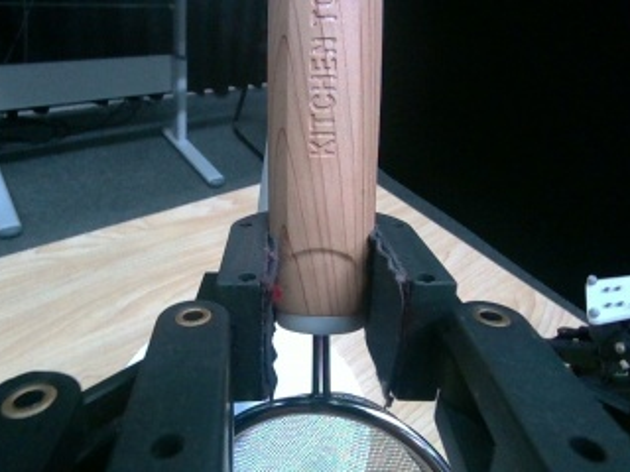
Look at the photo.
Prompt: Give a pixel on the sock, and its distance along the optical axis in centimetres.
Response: The camera can't see the sock from here.

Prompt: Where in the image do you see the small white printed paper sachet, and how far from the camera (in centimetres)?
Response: I can't tell, because I don't see any small white printed paper sachet.

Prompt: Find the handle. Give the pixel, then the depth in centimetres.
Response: (323, 148), 8.9 cm

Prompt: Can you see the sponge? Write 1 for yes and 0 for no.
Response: 0

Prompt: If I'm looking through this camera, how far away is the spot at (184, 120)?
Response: About 180.1 cm from the camera.

